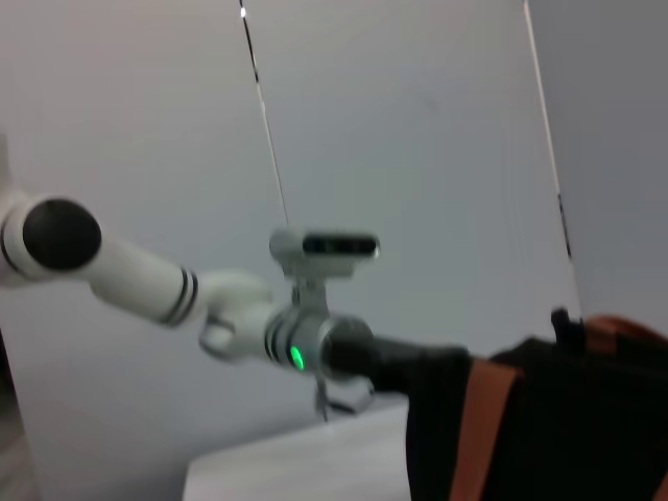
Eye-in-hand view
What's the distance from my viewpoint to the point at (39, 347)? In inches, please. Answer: ~33.8in
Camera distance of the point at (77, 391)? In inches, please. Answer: ~34.2in
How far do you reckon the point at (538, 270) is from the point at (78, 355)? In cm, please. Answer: ~66.7cm
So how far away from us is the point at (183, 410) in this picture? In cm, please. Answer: ~89.3cm
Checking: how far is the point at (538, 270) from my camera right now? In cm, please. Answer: ~95.2cm
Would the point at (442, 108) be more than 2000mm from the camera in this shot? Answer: no
